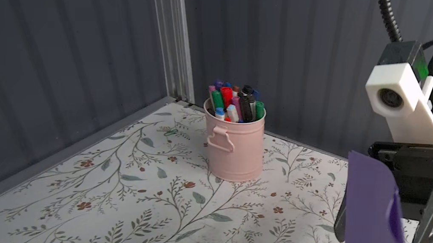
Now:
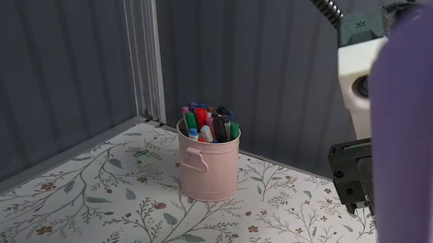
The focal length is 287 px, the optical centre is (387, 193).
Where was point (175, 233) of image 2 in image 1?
[204, 212]
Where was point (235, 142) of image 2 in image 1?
[260, 123]
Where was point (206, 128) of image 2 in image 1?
[232, 108]
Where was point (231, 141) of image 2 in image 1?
[256, 121]
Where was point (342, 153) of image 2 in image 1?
moved
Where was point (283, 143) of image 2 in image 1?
[307, 124]
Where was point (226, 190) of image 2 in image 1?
[251, 170]
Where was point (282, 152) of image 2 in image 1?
[306, 133]
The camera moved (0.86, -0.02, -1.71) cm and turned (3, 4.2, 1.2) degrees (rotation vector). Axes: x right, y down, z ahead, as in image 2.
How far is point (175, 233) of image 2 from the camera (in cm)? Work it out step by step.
Match in image 1: (204, 212)
Lens distortion: small
Corrected for the turn = (204, 212) rotated by (-3, -4.2, -1.2) degrees = (172, 233)
Disparity in x = 172 − 175 = -3 px, too small to triangulate
Estimated depth ≈ 44.9 cm
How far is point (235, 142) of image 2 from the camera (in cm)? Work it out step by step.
Match in image 1: (260, 123)
Lens distortion: small
Corrected for the turn = (260, 123) rotated by (-3, -4.2, -1.2) degrees = (234, 139)
Disparity in y = 139 − 142 = -3 px, too small to triangulate
Estimated depth ≈ 49.6 cm
